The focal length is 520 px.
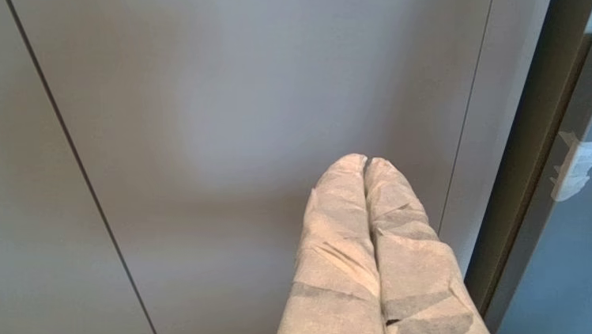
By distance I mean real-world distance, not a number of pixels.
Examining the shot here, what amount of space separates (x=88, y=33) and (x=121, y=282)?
0.38 meters

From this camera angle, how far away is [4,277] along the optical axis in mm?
695

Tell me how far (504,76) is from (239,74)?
307 millimetres

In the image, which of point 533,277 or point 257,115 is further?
point 533,277

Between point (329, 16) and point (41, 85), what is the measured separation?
0.29 m

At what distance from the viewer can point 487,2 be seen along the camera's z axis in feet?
1.76

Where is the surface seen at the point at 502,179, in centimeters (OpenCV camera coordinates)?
(30.0, 1.8, 74.5)

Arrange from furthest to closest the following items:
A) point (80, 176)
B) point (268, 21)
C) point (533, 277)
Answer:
point (533, 277) → point (80, 176) → point (268, 21)

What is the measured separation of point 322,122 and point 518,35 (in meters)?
0.24

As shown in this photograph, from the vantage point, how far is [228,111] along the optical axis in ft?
1.88

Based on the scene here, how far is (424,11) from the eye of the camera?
53.3 cm

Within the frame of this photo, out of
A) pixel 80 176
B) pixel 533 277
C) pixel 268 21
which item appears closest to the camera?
pixel 268 21

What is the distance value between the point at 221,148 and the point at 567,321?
67.4cm

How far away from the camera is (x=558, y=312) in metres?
0.83

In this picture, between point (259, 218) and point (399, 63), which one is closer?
point (399, 63)

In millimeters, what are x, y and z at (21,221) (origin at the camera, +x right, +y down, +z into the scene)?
(-331, 66, 633)

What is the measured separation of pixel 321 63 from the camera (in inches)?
21.77

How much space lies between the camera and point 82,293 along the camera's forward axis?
740 mm

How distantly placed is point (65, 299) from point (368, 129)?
19.52 inches

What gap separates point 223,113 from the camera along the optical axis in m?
0.57

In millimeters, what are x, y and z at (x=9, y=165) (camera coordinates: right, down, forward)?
(-313, -1, 578)

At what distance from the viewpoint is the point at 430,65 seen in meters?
0.58
